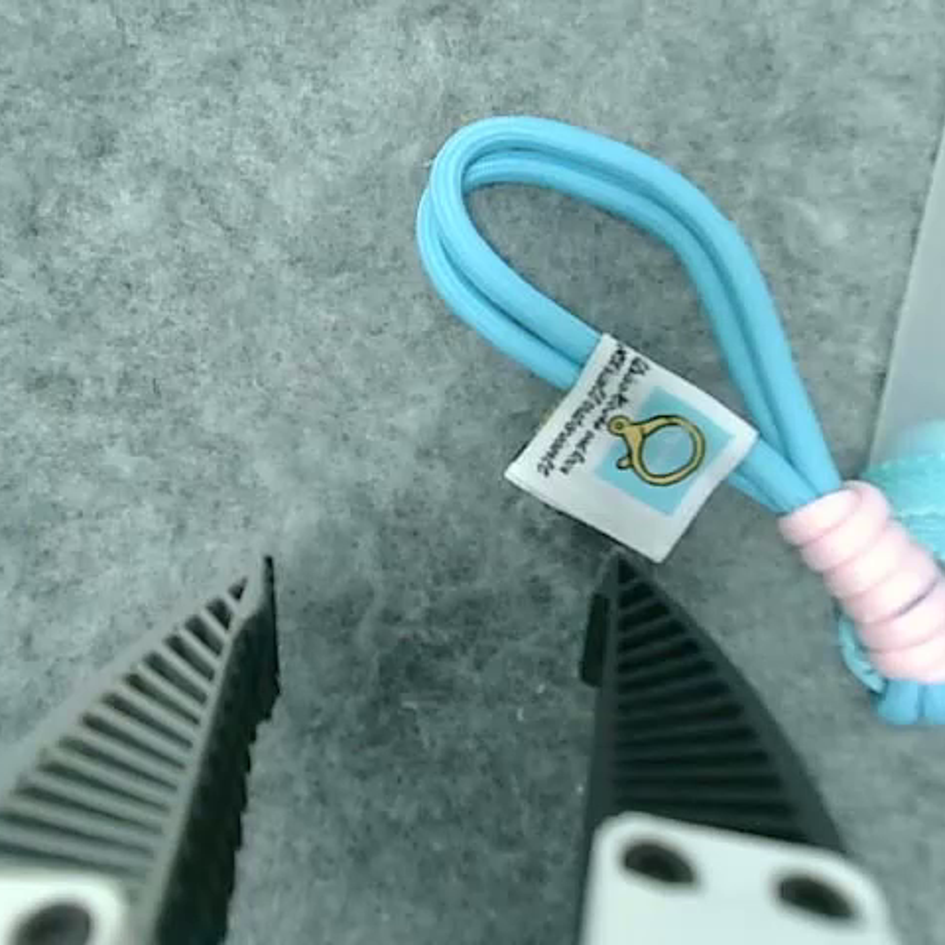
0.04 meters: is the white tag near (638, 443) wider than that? No
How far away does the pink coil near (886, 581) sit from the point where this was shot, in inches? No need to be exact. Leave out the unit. 5
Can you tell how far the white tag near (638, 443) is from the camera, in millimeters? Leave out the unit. 140
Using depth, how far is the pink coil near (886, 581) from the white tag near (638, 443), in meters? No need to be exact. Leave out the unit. 0.04
